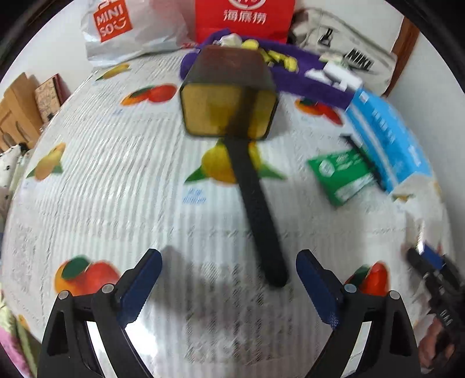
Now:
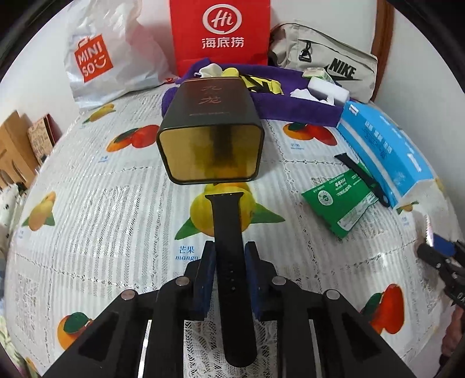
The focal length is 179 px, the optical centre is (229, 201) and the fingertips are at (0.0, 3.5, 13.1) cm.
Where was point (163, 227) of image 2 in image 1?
[175, 172]
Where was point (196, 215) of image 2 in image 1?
[207, 163]
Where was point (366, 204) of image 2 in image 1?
[363, 182]
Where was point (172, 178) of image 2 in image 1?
[187, 130]
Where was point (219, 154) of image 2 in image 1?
[234, 114]
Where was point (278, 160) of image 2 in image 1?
[287, 128]
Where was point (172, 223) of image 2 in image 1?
[183, 170]
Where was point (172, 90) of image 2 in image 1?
[191, 54]
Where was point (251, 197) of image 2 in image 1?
[259, 155]
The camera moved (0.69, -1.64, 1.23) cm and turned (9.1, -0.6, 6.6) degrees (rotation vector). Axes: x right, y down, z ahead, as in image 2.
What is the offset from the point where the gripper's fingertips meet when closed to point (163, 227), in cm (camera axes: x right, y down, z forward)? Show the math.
In image 1: (175, 172)
Lens distortion: too large to triangulate
Depth by eye ~ 13.6 cm
Right of the camera ~ -5.3 cm
Down from the camera ~ 2.0 cm
Offset = (right, down, depth) - fingertips = (-5.3, 2.0, 13.6) - (0.0, 3.5, 13.1) = (-5.3, -1.5, 0.5) cm
Is that point where the fingertips would close? no
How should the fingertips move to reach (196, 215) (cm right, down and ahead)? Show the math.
In image 1: (207, 163)
Lens distortion: small
Without the rotation = (207, 163) rotated by (-9.1, 0.6, -6.6) degrees = (207, 195)
Disparity in y = 195 - 215 = -20 px
Pixels from centre = 195 - 201 = -6 px
Depth = (focal length * move down - pixels from centre * move ahead) / disparity = (179 * (-1.64) - (-6) * 1.23) / (-20) = (-293.56 - (-7.38)) / (-20) = -286.18 / (-20) = 14.3 cm
Right of the camera = (x - centre x) * depth / focal length = (196 - 229) * 14.3 / 179 = -2.6 cm
Down from the camera = (y - centre y) * depth / focal length = (215 - 201) * 14.3 / 179 = 1.1 cm
Offset = (right, down, depth) - fingertips = (-2.6, 1.1, 14.3) - (0.0, 3.5, 13.1) = (-2.6, -2.4, 1.2) cm
Is that point where the fingertips would close? no
